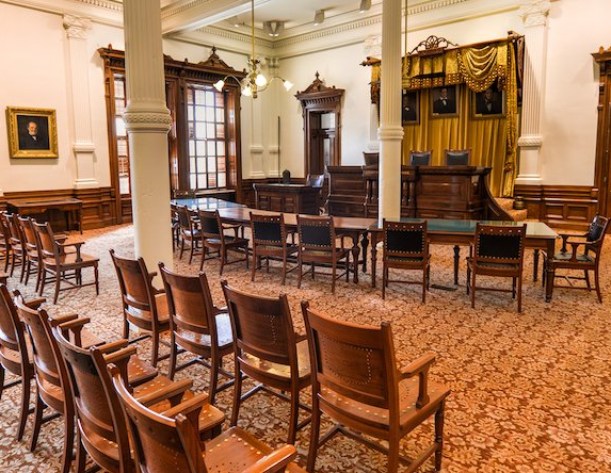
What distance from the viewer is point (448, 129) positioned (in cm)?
954

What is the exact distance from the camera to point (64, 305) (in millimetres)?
4972

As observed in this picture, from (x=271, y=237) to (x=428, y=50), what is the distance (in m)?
6.41

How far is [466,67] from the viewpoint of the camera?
8760mm

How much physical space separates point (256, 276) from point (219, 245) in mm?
692

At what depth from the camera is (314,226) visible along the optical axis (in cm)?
505

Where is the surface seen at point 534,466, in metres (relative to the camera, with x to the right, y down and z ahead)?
(1.12, 1.11, 2.05)

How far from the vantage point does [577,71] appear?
747 cm

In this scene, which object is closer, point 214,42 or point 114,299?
point 114,299

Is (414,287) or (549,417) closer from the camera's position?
(549,417)

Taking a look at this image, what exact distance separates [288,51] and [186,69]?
322 centimetres

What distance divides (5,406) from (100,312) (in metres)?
1.62

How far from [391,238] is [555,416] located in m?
2.52

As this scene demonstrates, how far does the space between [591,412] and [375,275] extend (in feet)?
10.5

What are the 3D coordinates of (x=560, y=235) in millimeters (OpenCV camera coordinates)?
(2793, -4, 4436)

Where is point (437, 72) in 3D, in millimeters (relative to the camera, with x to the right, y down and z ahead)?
(2971, -3669, 9272)

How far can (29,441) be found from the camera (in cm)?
268

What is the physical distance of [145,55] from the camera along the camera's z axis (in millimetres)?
3855

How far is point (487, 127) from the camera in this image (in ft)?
29.2

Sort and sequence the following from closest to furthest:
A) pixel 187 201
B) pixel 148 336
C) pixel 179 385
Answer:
1. pixel 179 385
2. pixel 148 336
3. pixel 187 201

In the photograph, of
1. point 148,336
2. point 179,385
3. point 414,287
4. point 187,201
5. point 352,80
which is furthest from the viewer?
point 352,80

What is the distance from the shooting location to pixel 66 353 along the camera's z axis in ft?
5.57

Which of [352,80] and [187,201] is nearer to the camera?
[187,201]
